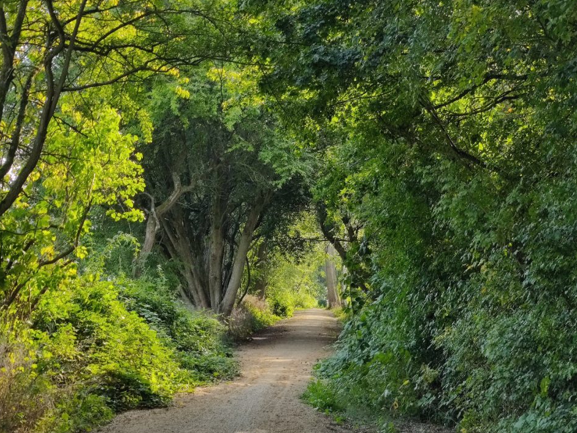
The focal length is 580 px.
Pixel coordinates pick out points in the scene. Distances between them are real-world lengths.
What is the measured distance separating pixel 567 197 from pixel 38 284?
22.2 feet

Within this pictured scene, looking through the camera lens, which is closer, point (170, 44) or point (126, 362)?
point (170, 44)

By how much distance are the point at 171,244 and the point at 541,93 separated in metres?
20.0

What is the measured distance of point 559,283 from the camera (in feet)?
19.7

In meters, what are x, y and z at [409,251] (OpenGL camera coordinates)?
(1.96, -0.56, -9.33)

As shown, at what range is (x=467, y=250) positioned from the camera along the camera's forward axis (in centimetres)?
781

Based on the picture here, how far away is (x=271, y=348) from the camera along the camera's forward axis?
73.6 feet

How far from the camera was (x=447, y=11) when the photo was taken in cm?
570

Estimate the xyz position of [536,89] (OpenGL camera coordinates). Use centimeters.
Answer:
(242, 124, -566)

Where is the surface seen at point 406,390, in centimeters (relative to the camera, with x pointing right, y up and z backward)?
(186, -276, -911)

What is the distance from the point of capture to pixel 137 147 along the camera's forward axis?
2010cm

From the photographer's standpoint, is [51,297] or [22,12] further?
[51,297]

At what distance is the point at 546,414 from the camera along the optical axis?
18.2 feet

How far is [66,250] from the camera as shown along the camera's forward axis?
841cm

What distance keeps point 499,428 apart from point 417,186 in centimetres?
394

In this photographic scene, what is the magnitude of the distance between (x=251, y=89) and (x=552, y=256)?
5710 mm

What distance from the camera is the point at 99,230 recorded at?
21.0 meters

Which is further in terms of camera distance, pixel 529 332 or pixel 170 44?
pixel 170 44

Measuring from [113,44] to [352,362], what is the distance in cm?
736

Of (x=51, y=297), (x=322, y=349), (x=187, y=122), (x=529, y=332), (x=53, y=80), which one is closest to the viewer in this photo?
(x=529, y=332)

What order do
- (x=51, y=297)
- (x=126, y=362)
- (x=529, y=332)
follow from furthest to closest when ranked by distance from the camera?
(x=126, y=362) > (x=51, y=297) > (x=529, y=332)

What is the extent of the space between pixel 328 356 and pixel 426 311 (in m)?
10.8

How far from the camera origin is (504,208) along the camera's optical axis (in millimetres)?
6372
